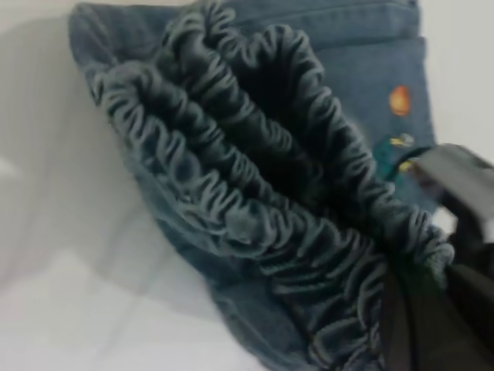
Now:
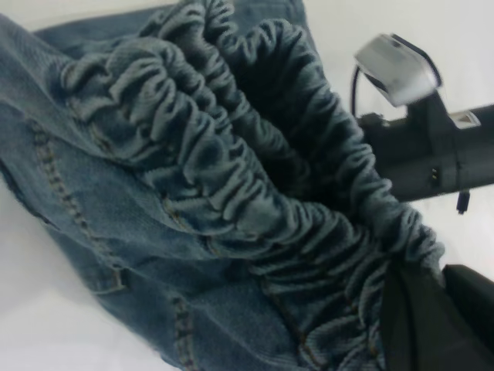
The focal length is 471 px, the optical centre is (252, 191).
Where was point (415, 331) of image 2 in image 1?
on the gripper
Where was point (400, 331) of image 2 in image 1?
on the gripper
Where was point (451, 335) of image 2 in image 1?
on the gripper
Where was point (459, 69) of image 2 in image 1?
out of view
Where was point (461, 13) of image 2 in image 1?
out of view
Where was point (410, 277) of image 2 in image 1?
on the gripper
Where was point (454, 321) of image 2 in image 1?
on the gripper
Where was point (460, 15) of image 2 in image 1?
out of view
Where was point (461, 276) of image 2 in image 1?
on the gripper
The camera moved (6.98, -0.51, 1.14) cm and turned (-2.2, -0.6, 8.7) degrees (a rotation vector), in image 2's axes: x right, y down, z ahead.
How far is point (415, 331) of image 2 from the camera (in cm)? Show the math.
In image 1: it moves with the camera, so can't triangulate
Depth by eye ~ 9.4 cm
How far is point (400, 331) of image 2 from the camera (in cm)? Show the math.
In image 1: it moves with the camera, so can't triangulate
Depth by eye ~ 10.9 cm
